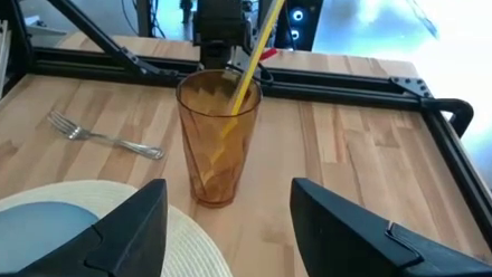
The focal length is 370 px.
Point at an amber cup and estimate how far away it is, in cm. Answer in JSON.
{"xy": [216, 131], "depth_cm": 36.8}
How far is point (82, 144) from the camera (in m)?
0.549
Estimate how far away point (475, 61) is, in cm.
253.2
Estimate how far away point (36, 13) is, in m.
2.838
